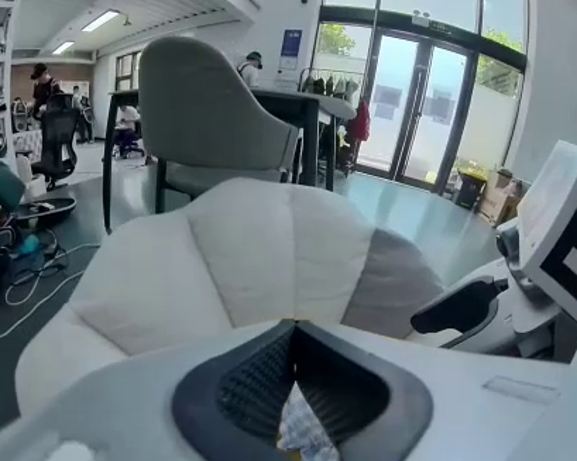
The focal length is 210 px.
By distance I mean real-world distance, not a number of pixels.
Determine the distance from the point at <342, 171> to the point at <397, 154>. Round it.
1.0 m.
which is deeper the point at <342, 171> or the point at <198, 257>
The point at <342, 171>.
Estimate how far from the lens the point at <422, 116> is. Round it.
2.7 m.
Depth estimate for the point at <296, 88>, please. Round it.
2.9 m.
